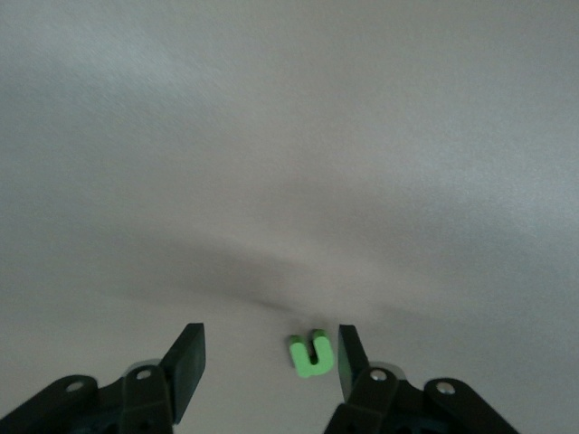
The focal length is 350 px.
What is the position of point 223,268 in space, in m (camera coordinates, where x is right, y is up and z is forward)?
(-0.040, -0.027, 0.201)

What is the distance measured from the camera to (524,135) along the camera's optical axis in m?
0.184

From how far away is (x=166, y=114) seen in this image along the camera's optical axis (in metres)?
0.183

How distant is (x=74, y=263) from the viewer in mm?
201

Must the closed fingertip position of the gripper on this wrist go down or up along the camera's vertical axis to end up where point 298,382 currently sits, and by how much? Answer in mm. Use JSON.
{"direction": "down", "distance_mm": 38}

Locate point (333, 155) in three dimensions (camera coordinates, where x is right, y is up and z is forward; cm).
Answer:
(2.2, 3.5, 18.7)

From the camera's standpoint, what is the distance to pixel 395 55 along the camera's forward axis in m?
0.176

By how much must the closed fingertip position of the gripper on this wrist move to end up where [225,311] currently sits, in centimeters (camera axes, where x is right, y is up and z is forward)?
(-2.9, 0.9, 4.2)

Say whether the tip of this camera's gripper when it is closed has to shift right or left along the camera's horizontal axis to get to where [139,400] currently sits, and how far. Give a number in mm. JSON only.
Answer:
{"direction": "left", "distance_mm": 32}

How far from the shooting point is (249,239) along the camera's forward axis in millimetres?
197

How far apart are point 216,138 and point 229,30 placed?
0.054 m

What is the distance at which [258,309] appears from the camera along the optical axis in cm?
20.6

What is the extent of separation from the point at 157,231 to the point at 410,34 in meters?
0.168

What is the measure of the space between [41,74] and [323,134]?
14.9cm

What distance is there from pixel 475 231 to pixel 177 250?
168 mm

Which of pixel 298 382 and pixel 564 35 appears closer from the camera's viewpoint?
pixel 564 35

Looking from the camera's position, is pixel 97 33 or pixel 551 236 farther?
pixel 551 236

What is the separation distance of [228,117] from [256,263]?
0.081 metres

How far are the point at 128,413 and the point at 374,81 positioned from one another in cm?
17.2

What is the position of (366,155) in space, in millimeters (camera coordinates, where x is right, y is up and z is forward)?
(40, 35, 187)

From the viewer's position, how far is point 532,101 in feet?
0.591

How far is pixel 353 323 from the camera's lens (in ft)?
0.682

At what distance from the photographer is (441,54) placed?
176 millimetres

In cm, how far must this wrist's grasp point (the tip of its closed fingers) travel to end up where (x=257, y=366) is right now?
5.8
